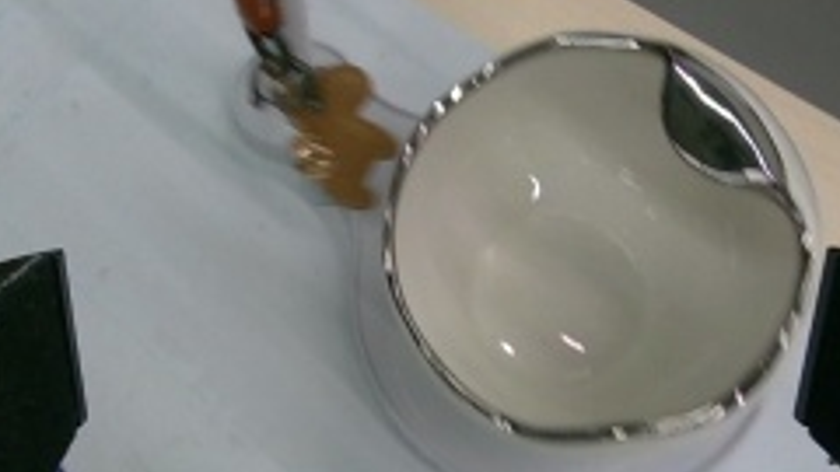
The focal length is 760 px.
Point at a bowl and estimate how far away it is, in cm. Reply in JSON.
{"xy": [582, 298], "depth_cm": 29.8}
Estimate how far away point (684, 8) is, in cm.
114.7
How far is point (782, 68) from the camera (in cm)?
110.1
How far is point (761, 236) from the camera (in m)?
0.215
